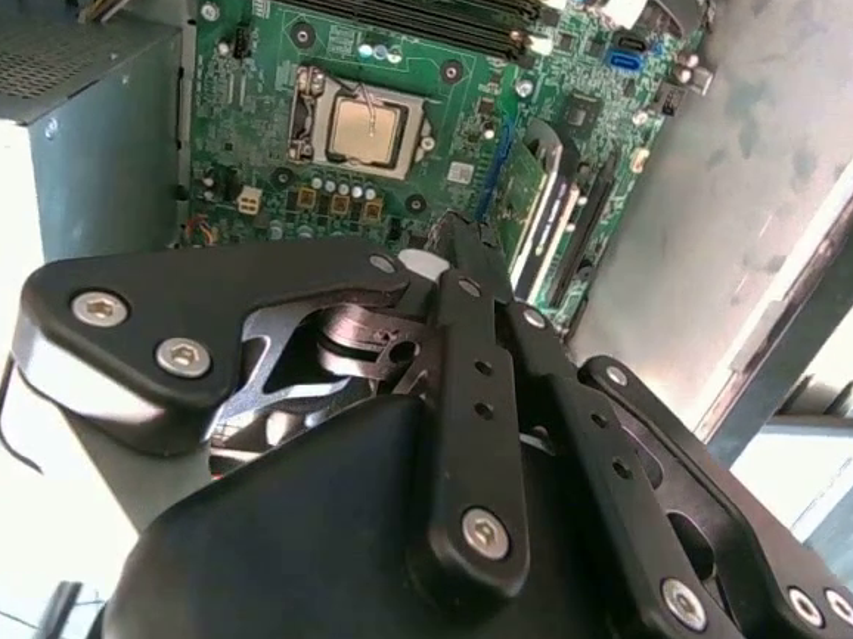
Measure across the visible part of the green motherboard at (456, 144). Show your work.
Real span: about 24.3 cm
Edge pixels: (195, 85), (634, 184)
Span in the image = sqrt((634 - 195)^2 + (184 - 85)^2) = 450 px
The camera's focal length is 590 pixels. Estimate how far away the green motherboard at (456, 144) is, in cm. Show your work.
Depth = focal length * real span / span in the image = 590 * 24.3 / 450 = 31.9 cm
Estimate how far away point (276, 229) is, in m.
0.33
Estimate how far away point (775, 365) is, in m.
0.20
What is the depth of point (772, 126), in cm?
24.1
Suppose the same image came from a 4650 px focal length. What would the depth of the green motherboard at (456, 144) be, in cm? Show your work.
Depth = focal length * real span / span in the image = 4650 * 24.3 / 450 = 251.1 cm
